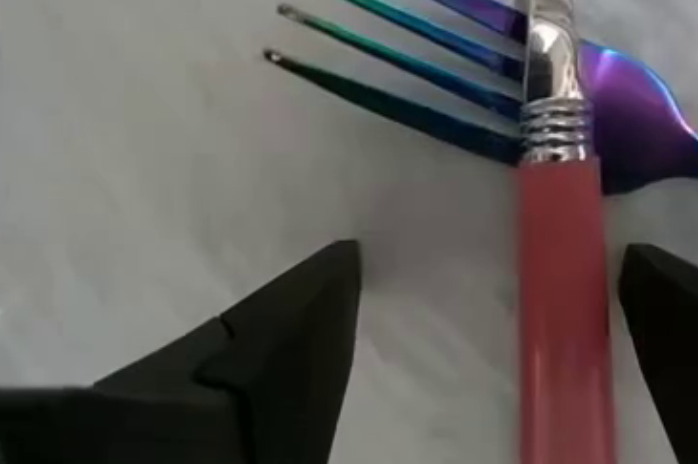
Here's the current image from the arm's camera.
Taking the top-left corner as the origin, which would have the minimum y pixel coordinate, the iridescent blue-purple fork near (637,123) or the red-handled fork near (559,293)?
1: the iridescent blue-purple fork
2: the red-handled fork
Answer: 1
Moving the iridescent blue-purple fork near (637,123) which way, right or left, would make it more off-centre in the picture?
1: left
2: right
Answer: 2
